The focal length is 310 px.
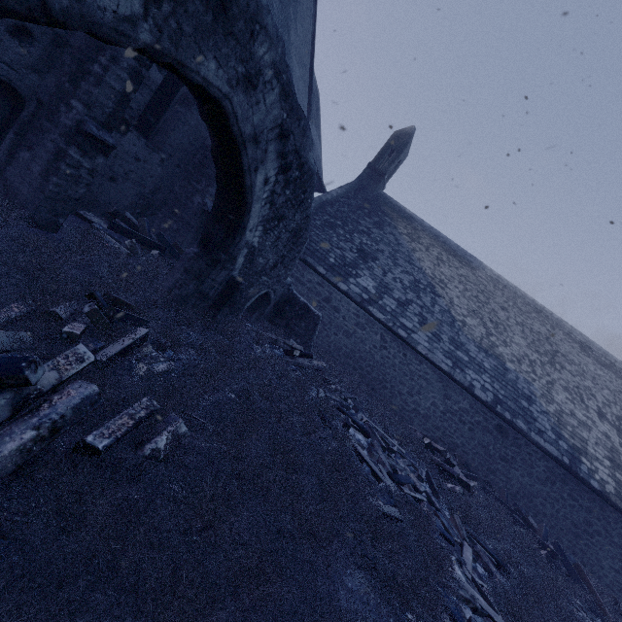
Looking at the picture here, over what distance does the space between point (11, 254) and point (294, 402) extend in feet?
16.3

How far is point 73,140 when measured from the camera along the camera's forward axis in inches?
224

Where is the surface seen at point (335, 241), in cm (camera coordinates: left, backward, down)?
(-116, -1461, -326)

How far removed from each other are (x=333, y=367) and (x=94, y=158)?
29.5 feet

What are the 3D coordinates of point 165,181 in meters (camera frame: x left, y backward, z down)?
(4.53, -9.70, -4.05)

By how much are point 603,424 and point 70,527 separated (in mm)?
18237

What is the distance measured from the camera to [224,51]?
366 cm

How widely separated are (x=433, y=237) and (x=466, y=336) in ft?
22.7

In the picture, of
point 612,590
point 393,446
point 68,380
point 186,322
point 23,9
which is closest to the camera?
point 23,9

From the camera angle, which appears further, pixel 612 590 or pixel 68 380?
pixel 612 590

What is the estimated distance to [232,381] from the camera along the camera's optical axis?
557 cm

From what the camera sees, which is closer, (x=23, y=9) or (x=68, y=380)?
(x=23, y=9)

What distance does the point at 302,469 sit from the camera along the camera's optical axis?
4.63m

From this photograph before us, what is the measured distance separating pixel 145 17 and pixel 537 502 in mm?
16505

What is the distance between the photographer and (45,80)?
5.83 metres

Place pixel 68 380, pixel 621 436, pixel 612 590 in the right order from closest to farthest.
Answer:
pixel 68 380 < pixel 612 590 < pixel 621 436

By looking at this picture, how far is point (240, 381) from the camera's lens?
5.75m

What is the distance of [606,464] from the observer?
39.1ft

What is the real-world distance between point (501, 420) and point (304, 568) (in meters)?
11.5

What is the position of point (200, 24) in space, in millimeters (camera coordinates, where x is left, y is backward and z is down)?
(1170, -3299, -3036)

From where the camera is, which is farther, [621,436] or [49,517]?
[621,436]

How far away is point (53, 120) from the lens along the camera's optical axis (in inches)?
228

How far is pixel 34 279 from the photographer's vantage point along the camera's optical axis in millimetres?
4012
